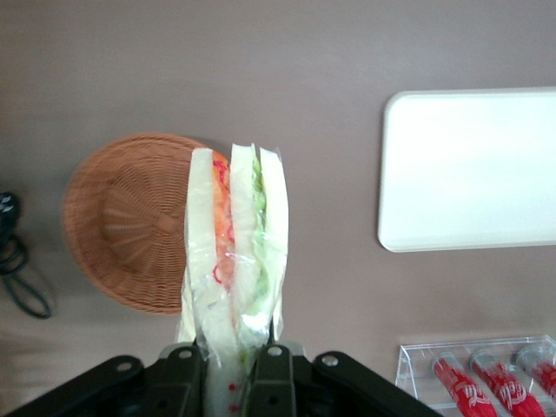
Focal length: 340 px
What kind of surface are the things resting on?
They are resting on a plain, smooth grey-brown surface.

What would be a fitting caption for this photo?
A robot gripper holds a plastic-wrapped sandwich above a table with a wicker basket, a white tray and red bottles.

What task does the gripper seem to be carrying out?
It seems to be picking up and moving a wrapped sandwich.

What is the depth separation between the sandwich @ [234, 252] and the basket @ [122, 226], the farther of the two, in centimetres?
roughly 39.8cm

